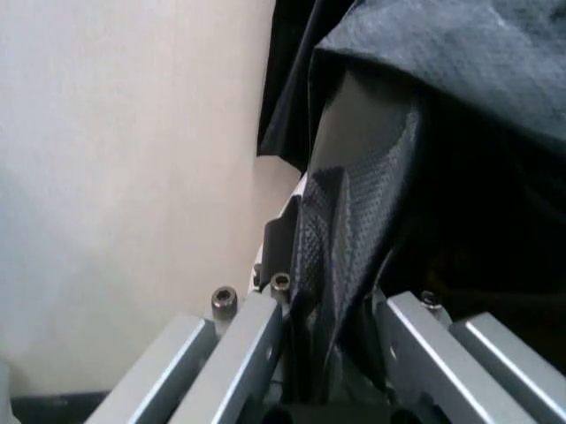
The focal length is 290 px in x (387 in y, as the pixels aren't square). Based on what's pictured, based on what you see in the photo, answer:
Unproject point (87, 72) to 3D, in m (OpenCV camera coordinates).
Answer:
(-0.187, -0.102, 0.275)

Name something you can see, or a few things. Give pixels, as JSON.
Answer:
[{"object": "black film", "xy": [354, 265]}]

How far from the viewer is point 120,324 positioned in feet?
1.347

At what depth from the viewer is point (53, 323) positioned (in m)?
0.388

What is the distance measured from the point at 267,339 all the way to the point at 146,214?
1.032ft

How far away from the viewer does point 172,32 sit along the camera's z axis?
273 millimetres

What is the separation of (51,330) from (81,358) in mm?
54

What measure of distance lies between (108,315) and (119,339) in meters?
0.039

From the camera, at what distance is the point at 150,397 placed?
0.197 ft

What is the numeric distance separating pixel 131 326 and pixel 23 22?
0.300 meters

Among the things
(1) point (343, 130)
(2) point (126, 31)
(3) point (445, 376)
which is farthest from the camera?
(2) point (126, 31)

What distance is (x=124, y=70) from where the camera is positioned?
280mm

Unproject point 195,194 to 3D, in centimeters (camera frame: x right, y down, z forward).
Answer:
(-10.4, -1.7, 34.9)

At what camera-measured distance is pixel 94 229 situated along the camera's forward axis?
1.127 ft

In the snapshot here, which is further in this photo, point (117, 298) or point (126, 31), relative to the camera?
point (117, 298)

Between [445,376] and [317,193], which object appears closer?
[445,376]

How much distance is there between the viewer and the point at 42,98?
0.277m

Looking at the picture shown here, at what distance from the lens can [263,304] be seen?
0.275 ft
